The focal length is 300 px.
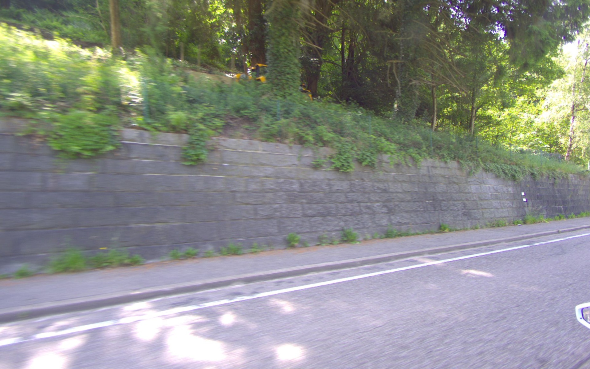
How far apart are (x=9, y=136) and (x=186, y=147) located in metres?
2.68

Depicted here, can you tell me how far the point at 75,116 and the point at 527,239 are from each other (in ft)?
37.6

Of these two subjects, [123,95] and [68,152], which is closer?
[68,152]

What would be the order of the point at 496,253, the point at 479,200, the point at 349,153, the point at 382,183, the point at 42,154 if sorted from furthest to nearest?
the point at 479,200
the point at 382,183
the point at 349,153
the point at 496,253
the point at 42,154

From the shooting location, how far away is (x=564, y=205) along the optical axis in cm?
1653

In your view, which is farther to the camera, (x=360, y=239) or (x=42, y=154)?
(x=360, y=239)

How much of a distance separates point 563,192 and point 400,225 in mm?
14263

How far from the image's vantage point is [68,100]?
5.79 m

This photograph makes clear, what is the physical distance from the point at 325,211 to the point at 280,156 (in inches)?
70.5

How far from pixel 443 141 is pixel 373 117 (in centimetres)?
338

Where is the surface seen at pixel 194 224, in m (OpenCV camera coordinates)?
(-2.03, 0.72, 6.01)

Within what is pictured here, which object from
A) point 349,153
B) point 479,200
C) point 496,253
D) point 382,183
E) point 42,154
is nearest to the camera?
point 42,154

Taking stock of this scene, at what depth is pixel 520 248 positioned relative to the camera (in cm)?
755

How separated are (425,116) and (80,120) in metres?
10.0

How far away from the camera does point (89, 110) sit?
5.96 metres

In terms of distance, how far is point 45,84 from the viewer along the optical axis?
5934mm

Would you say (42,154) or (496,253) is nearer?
(42,154)

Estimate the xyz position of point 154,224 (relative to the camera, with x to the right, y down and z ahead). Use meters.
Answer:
(-2.67, 0.68, 5.67)

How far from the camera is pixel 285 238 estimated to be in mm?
6953

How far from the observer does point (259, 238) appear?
6.61 metres

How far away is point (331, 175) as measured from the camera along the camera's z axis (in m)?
8.06

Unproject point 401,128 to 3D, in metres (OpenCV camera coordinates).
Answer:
(4.28, -2.29, 12.41)

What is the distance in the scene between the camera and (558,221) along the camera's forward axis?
43.0 ft
